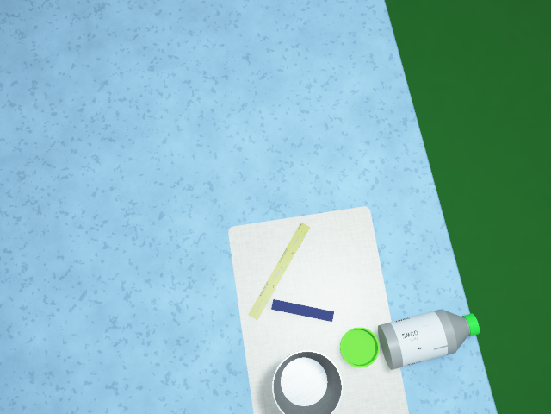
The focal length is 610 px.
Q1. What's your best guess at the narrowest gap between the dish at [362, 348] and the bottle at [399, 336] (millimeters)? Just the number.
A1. 4

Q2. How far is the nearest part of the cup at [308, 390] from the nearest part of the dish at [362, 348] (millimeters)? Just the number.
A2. 26

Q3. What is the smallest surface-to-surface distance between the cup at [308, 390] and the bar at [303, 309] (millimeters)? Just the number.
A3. 52

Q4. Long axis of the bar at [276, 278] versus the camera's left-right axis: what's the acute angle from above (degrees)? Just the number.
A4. 60

